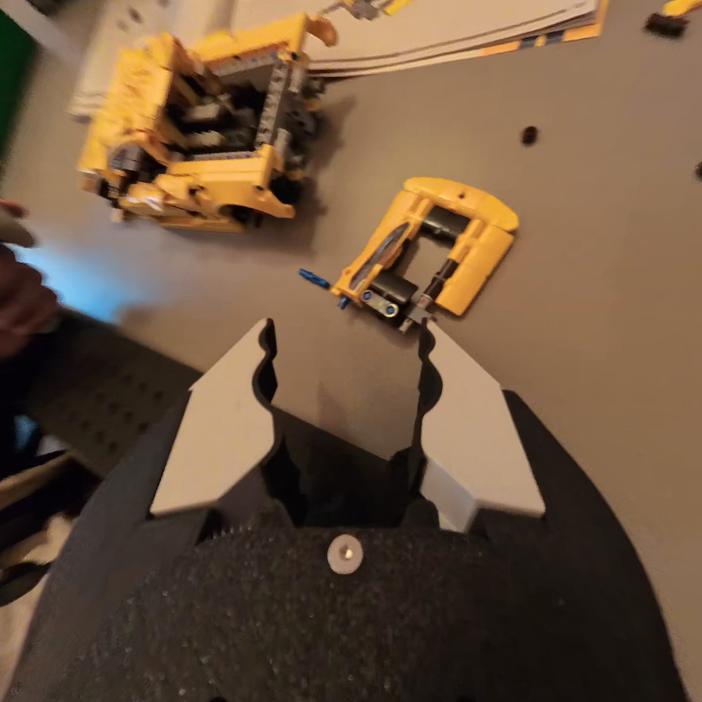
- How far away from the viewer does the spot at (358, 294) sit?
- Its depth is about 0.167 metres.
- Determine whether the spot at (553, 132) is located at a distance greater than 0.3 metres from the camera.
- no
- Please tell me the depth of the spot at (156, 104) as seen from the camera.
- I'd say 0.184 metres.
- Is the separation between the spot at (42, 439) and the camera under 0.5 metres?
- yes
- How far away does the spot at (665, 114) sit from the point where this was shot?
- Around 0.137 metres.
